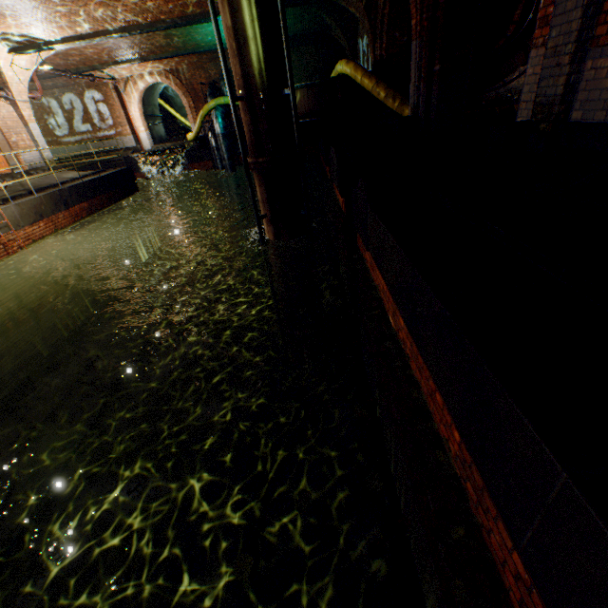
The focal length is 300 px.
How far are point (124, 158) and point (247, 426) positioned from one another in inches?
784

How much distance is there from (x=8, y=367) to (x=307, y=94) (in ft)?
41.3

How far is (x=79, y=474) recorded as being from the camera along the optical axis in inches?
279

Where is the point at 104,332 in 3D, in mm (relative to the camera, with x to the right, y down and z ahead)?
(-7427, 1046, 11344)

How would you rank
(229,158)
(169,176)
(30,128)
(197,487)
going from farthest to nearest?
(169,176) > (229,158) > (30,128) > (197,487)

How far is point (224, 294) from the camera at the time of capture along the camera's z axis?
13938 mm

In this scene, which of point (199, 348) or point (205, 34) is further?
point (205, 34)

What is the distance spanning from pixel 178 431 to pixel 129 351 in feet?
14.4

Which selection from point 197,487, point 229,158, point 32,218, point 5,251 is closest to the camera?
point 197,487

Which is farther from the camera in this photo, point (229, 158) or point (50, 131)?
point (50, 131)

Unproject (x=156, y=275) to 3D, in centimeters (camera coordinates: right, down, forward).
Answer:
(-741, -141, 1526)

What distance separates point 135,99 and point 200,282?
14317 mm

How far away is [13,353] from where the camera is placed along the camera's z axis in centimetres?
870

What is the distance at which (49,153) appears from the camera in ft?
43.4

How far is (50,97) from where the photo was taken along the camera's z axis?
19672 mm

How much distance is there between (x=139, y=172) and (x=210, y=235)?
6.05 m

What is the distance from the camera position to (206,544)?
18.7ft

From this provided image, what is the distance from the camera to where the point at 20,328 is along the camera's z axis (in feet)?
29.4

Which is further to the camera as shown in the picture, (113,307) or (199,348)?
(113,307)

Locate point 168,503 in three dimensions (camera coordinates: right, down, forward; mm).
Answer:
(-2853, 4214, 6406)

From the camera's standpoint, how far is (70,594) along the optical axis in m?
5.35

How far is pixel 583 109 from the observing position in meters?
3.35

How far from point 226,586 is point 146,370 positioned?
6717mm
